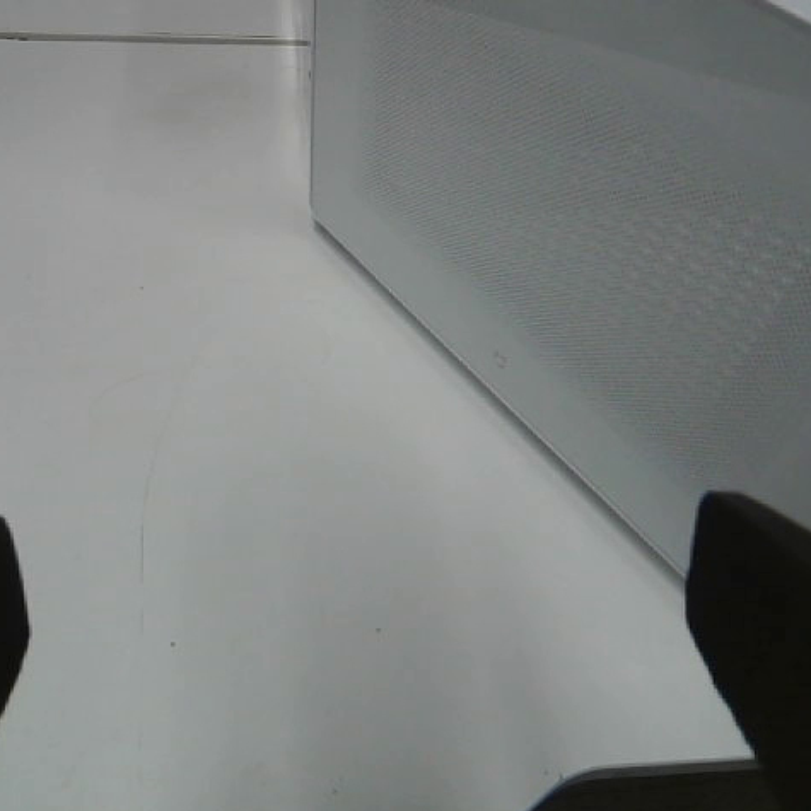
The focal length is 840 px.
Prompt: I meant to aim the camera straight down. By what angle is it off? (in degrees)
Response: 39 deg

